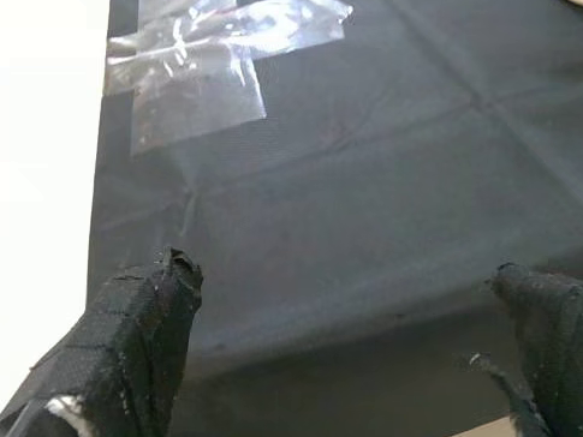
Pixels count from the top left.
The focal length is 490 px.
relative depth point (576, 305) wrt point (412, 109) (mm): -191
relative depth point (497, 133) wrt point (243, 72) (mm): -79
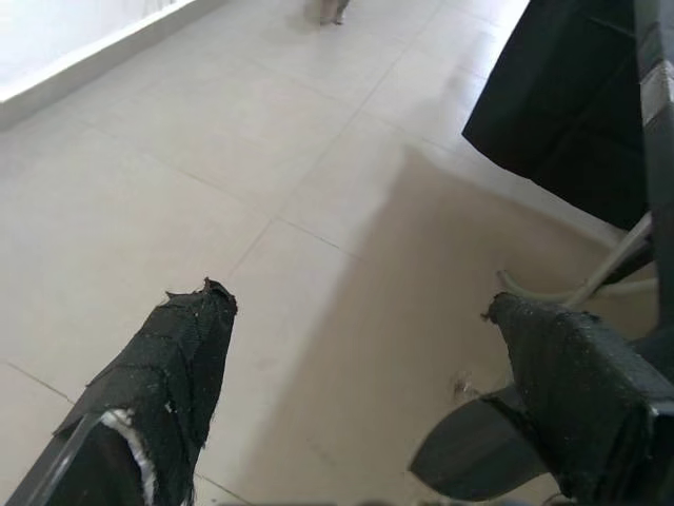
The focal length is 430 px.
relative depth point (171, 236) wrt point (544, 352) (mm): 824
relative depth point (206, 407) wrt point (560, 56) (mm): -699
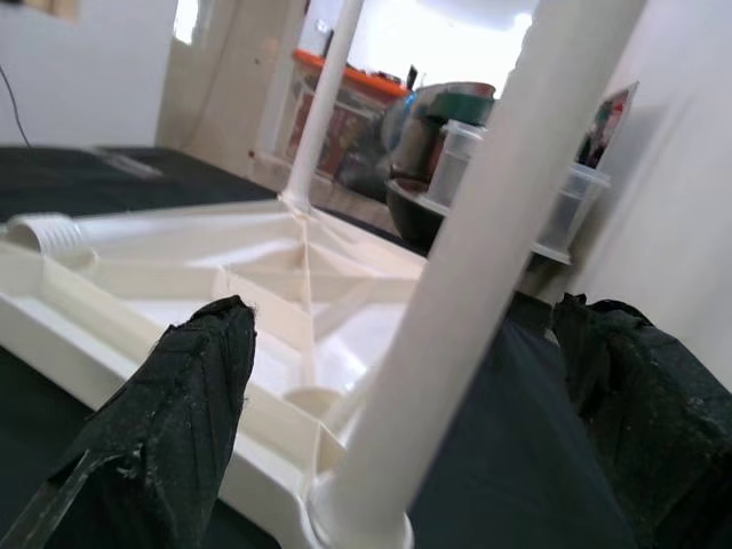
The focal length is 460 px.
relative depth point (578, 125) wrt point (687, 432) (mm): 104
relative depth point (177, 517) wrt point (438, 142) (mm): -849
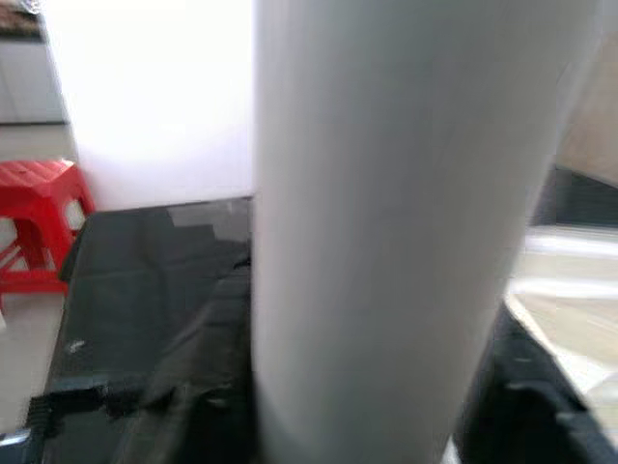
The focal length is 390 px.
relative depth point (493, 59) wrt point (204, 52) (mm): -826
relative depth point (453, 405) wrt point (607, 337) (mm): -279
